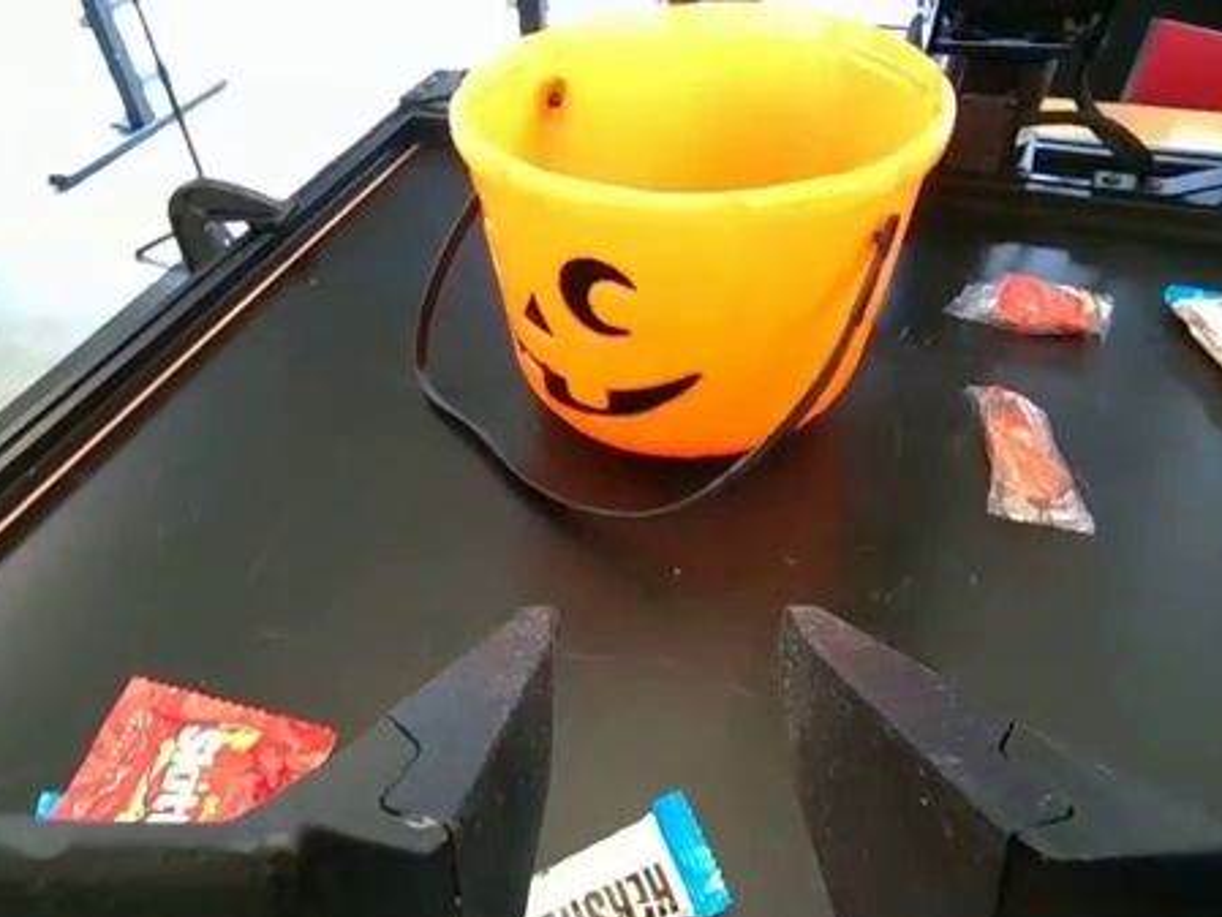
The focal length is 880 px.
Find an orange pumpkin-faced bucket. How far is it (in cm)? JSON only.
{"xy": [698, 140], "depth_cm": 39.9}
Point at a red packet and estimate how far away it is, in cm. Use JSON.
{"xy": [197, 757], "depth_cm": 28.0}
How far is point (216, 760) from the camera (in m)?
0.280
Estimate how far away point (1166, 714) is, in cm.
28.3
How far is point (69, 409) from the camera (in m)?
0.407
